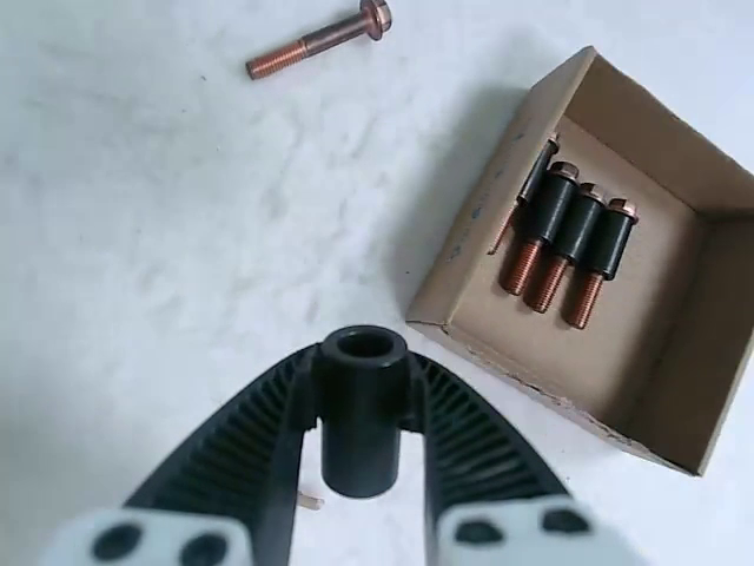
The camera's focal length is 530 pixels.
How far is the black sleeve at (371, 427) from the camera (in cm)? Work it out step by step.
Physical span ≈ 4.2 cm
Edges: (362, 326), (377, 495)
Span in the image = sqrt((377 - 362)^2 + (495 - 326)^2) = 170 px
Depth = focal length * physical span / span in the image = 530 * 4.2 / 170 = 13.1 cm
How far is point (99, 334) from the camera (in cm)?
23.3
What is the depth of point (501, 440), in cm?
9.7
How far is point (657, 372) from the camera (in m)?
0.304
